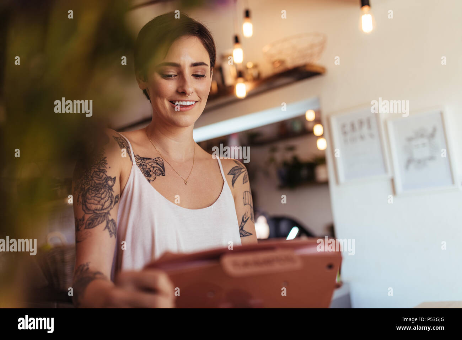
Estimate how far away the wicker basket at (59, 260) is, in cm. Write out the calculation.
Opposite edges: (60, 232), (54, 288)
Actual size ≈ 24.7 cm
Apparent size = sqrt((60 - 54)^2 + (288 - 232)^2) = 56 px
Focal length ≈ 360 px
Distance = focal length * actual size / apparent size = 360 * 24.7 / 56 = 158.8 cm
